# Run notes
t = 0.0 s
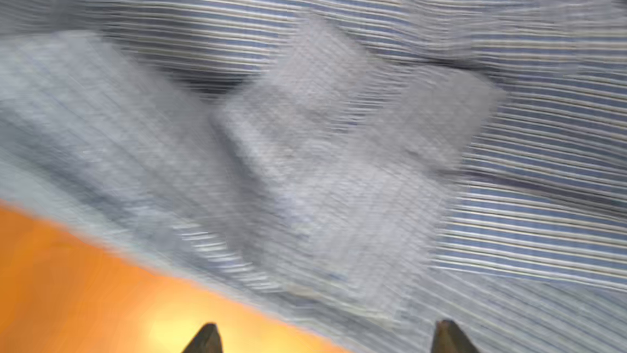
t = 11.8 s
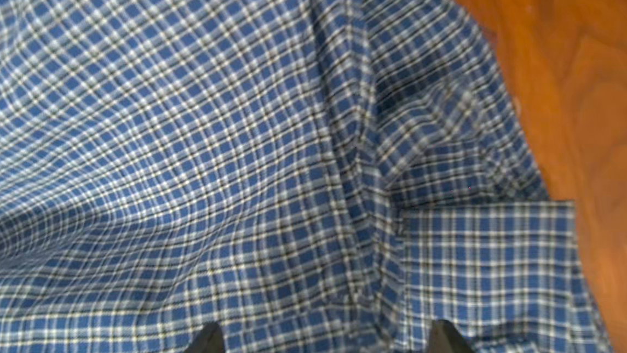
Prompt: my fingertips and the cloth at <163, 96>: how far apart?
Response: 9.0 cm

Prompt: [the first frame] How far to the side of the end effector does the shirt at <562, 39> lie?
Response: 15.1 cm right

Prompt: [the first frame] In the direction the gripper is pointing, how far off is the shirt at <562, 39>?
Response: 17.6 cm

